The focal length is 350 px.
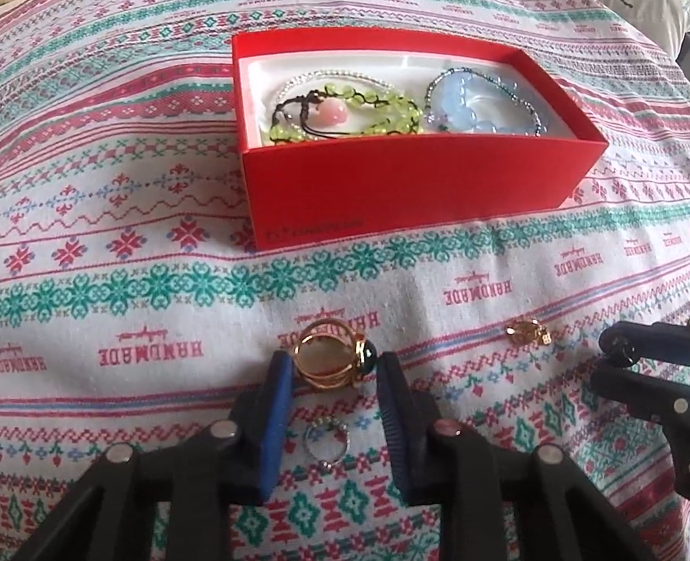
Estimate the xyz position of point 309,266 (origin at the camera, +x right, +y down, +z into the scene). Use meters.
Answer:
(-0.014, -0.006, 0.140)

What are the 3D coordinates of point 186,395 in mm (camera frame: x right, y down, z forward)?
(-53, 39, 106)

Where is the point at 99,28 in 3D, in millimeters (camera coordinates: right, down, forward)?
(-232, -241, 204)

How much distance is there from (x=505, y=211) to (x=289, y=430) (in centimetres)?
14.4

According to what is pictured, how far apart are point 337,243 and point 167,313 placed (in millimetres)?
74

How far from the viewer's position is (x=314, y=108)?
0.427 feet

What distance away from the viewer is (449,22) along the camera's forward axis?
0.269 m

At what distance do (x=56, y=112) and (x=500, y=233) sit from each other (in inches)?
11.07

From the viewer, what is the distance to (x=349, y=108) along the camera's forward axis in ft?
0.439

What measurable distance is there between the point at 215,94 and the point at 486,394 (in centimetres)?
20.7

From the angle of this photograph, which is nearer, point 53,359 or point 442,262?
point 53,359

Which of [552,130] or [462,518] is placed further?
[552,130]

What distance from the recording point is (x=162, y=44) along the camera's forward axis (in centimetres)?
17.9

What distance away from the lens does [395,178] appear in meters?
0.121

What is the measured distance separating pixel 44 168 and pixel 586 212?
319 millimetres

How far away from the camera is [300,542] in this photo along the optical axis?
9.0 cm

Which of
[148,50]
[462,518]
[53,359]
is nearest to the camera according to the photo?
[462,518]

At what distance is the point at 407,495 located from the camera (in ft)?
0.214

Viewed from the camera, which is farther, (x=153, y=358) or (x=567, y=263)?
(x=567, y=263)

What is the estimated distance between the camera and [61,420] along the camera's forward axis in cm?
9.2

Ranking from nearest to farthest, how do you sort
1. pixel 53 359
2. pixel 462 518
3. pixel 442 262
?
pixel 462 518, pixel 53 359, pixel 442 262

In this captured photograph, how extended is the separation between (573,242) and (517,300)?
0.194ft

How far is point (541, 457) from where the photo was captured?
63 mm
